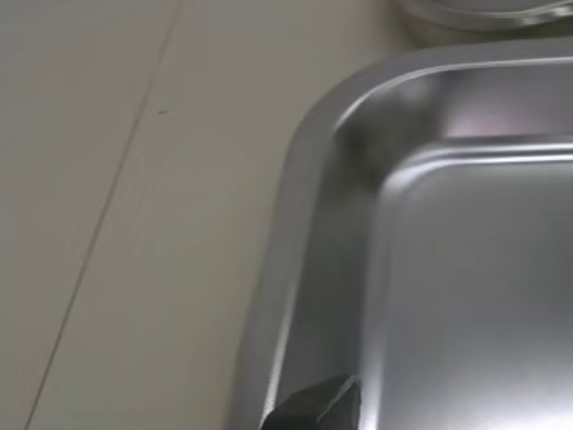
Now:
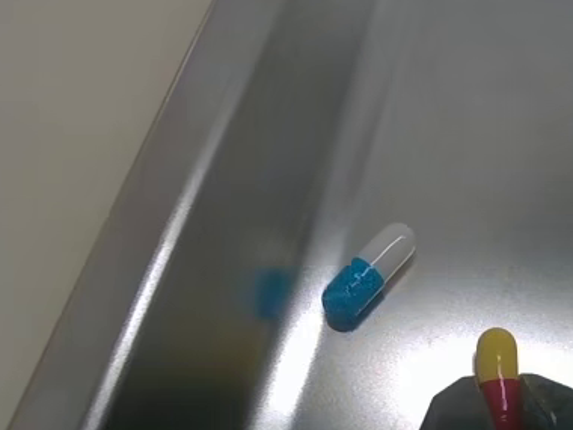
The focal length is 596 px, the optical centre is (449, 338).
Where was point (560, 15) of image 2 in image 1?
[501, 245]
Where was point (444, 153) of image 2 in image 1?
[430, 385]
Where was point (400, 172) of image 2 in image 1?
[400, 409]
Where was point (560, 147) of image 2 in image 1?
[520, 360]
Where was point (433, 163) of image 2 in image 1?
[424, 396]
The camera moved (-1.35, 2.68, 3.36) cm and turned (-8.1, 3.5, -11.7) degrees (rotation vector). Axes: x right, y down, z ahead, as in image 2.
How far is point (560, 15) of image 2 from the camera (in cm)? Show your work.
Match in image 1: (501, 245)
Lens distortion: small
With the camera's turn undone = (501, 245) rotated by (8.1, -3.5, 11.7) degrees = (493, 167)
Shift in y = 167 - 15 = 152 px
Pixels from centre = 167 - 338 = -171 px
Depth = (focal length * move down - pixels from centre * move ahead) / shift = (596 * 2.68 - (-171) * 3.36) / 152 = (1597.28 - (-574.56)) / 152 = 2171.84 / 152 = 14.3 cm
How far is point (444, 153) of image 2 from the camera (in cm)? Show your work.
Match in image 1: (430, 385)
Lens distortion: small
With the camera's turn undone = (430, 385) rotated by (8.1, -3.5, 11.7) degrees = (393, 293)
Shift in y = 293 - 153 = 140 px
Pixels from centre = 293 - 338 = -45 px
Depth = (focal length * move down - pixels from centre * move ahead) / shift = (596 * 2.68 - (-45) * 3.36) / 140 = (1597.28 - (-151.2)) / 140 = 1748.48 / 140 = 12.5 cm
